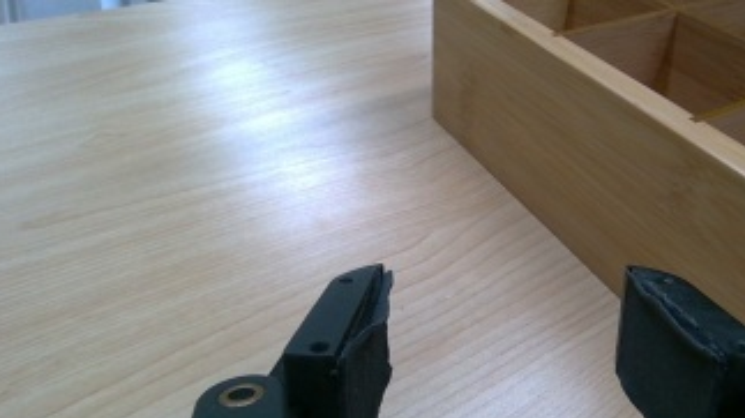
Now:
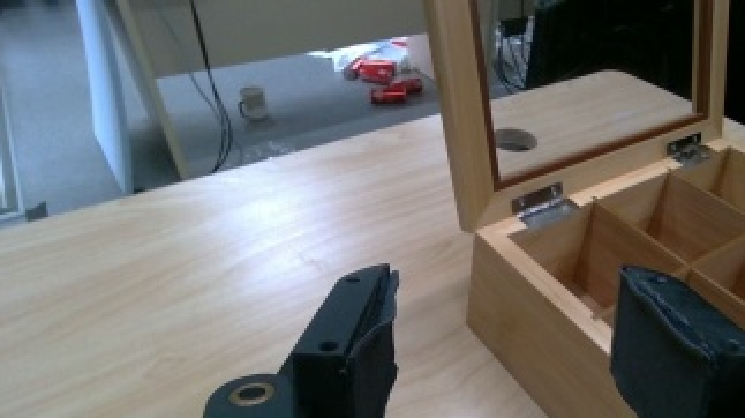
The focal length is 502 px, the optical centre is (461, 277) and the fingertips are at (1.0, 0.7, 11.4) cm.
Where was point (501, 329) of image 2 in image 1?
[463, 99]
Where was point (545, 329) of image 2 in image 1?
[505, 69]
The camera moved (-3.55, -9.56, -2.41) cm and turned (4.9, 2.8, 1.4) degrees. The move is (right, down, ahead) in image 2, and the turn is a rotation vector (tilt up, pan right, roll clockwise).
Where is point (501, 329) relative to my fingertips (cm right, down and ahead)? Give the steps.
Match in image 1: (463, 99)
Lens distortion: small
Without the rotation = (463, 99) rotated by (-4.9, -2.8, -1.4) degrees = (435, 146)
Disparity in y = 146 - 329 = -183 px
Pixels from centre = 146 - 277 = -131 px
Depth = (focal length * move down - pixels from centre * move ahead) / disparity = (502 * (-9.56) - (-131) * (-2.41)) / (-183) = (-4799.12 - 315.71) / (-183) = -5114.83 / (-183) = 27.9 cm
Right of the camera = (x - centre x) * depth / focal length = (501 - 461) * 27.9 / 502 = 2.2 cm
Down from the camera = (y - centre y) * depth / focal length = (329 - 277) * 27.9 / 502 = 2.9 cm
From the fingertips = (right, down, depth) - fingertips = (2.2, 2.9, 27.9) - (1.0, 0.7, 11.4) = (1.2, 2.2, 16.5) cm
Between the fingers? no
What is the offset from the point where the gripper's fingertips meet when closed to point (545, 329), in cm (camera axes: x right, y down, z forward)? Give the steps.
Match in image 1: (505, 69)
Lens distortion: small
Without the rotation = (505, 69) rotated by (-4.9, -2.8, -1.4) degrees = (475, 118)
Disparity in y = 118 - 329 = -211 px
Pixels from centre = 118 - 277 = -159 px
Depth = (focal length * move down - pixels from centre * move ahead) / disparity = (502 * (-9.56) - (-159) * (-2.41)) / (-211) = (-4799.12 - 383.19) / (-211) = -5182.31 / (-211) = 24.6 cm
Right of the camera = (x - centre x) * depth / focal length = (545 - 461) * 24.6 / 502 = 4.1 cm
Down from the camera = (y - centre y) * depth / focal length = (329 - 277) * 24.6 / 502 = 2.5 cm
From the fingertips = (right, down, depth) - fingertips = (4.1, 2.5, 24.6) - (1.0, 0.7, 11.4) = (3.1, 1.8, 13.2) cm
Between the fingers? no
